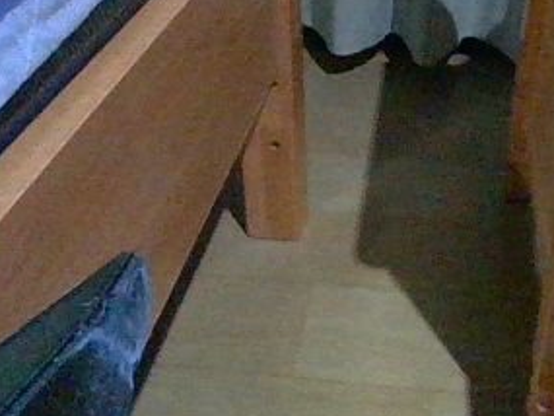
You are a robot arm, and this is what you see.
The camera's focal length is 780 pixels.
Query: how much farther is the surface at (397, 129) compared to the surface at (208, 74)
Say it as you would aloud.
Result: Fifty-three centimetres.
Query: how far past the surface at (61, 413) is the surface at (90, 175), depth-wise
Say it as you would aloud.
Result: Twenty-eight centimetres.
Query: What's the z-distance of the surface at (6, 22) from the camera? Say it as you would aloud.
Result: Thirty-three centimetres.
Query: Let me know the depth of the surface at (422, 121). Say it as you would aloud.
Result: One hundred six centimetres.
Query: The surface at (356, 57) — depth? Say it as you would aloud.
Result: One hundred nineteen centimetres.
